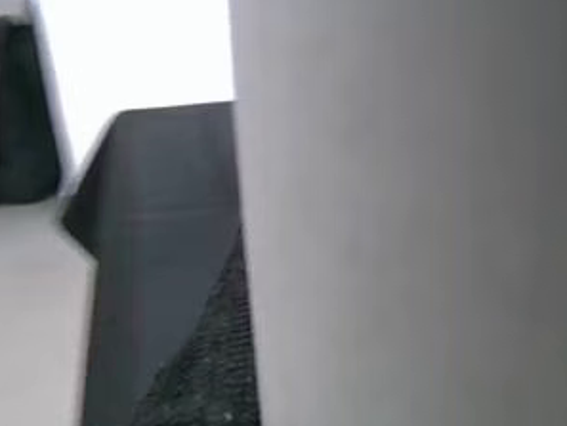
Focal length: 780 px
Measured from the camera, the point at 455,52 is 46 millimeters away.
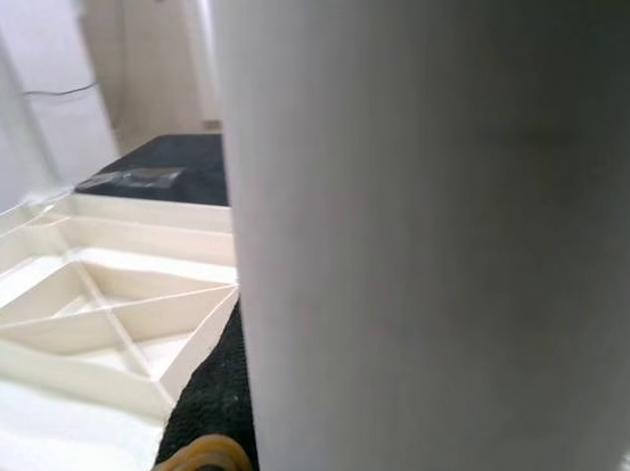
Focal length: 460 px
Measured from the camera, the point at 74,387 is 279 millimeters away.
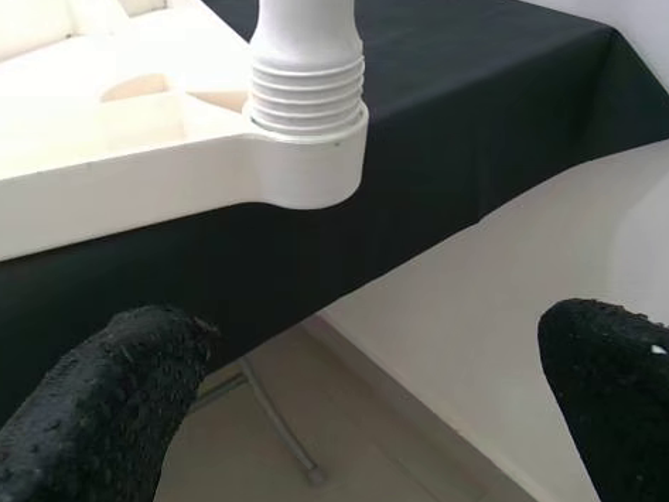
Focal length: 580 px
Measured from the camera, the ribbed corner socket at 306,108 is 229 millimeters away.
